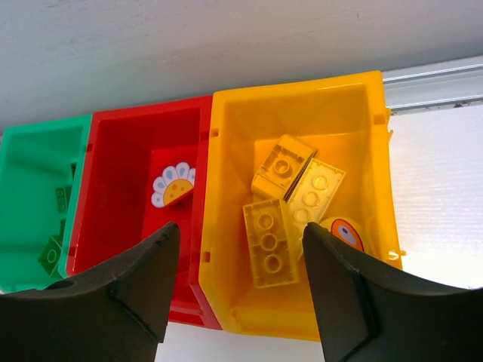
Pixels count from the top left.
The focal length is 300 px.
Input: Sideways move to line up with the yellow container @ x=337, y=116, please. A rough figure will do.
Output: Right by 76 mm.
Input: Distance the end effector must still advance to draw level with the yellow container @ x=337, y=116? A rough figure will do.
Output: Approx. 113 mm.
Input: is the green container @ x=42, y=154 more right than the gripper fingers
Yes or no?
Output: No.
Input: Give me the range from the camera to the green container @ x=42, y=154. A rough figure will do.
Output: Approx. 330 mm.
